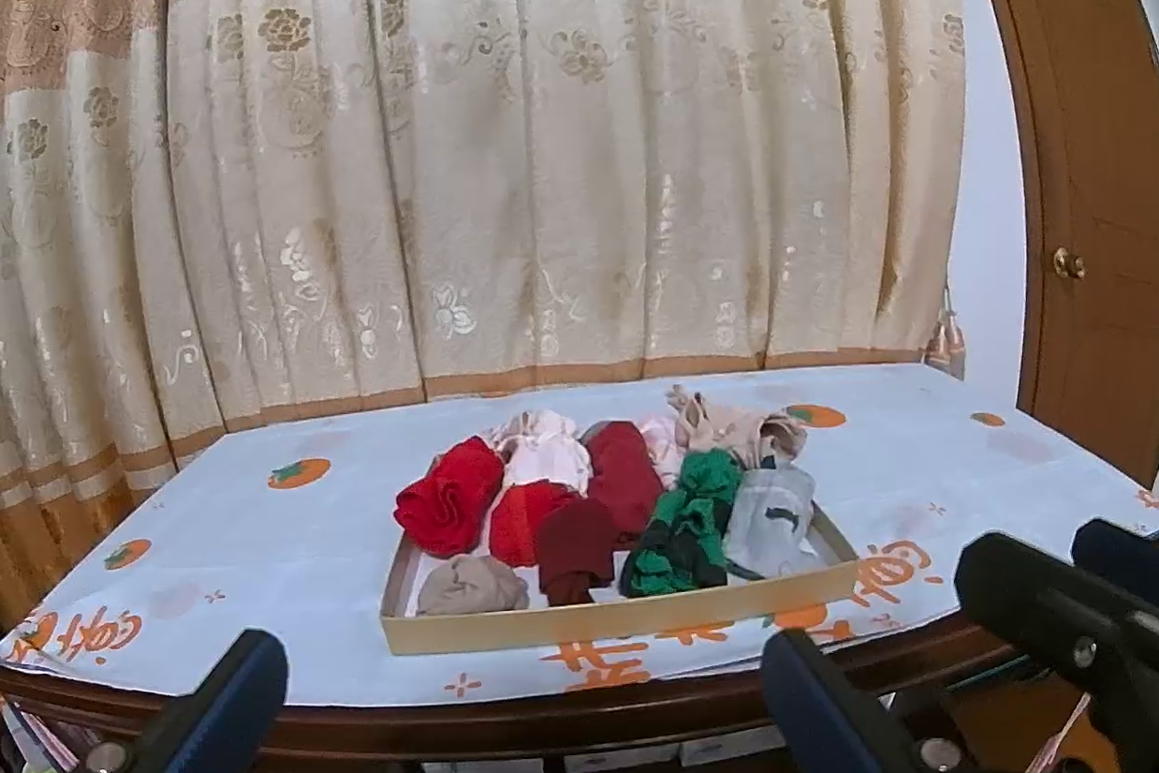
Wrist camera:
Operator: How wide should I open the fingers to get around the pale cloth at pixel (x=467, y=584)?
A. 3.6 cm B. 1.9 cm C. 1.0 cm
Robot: A. 3.6 cm
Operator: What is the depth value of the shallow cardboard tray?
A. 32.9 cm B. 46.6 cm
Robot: A. 32.9 cm
